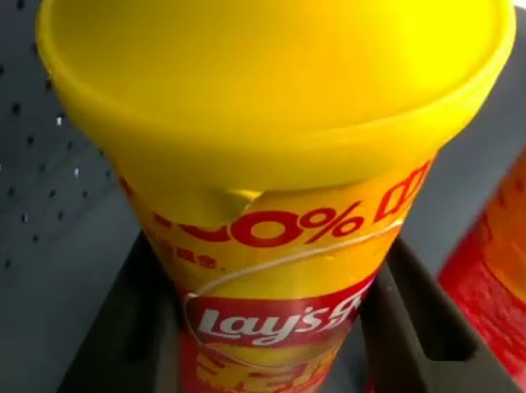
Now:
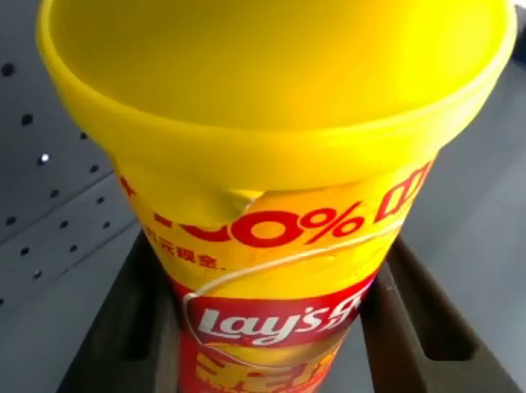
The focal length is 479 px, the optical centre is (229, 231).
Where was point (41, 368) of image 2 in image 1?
[22, 338]
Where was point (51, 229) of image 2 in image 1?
[13, 222]
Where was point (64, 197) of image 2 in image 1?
[21, 193]
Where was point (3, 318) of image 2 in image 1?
out of view
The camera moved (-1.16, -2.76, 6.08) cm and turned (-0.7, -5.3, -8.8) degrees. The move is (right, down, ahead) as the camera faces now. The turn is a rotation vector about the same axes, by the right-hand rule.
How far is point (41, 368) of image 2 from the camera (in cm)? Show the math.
Match in image 1: (22, 338)
Lens distortion: small
Without the rotation = (22, 338) rotated by (0.7, 5.3, 8.8) degrees = (60, 300)
Disparity in y = 300 - 368 = -68 px
Pixels from centre = 300 - 231 = 69 px
Depth = (focal length · move down - pixels from centre · move ahead) / disparity = (479 · (-2.76) - 69 · 6.08) / (-68) = (-1322.04 - 419.52) / (-68) = -1741.56 / (-68) = 25.6 cm
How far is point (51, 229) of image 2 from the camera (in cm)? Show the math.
Match in image 1: (13, 222)
Lens distortion: small
Without the rotation = (13, 222) rotated by (0.7, 5.3, 8.8) degrees = (68, 188)
Disparity in y = 188 - 229 = -41 px
Pixels from centre = 188 - 231 = -43 px
Depth = (focal length · move down - pixels from centre · move ahead) / disparity = (479 · (-2.76) - (-43) · 6.08) / (-41) = (-1322.04 - (-261.44)) / (-41) = -1060.6 / (-41) = 25.9 cm
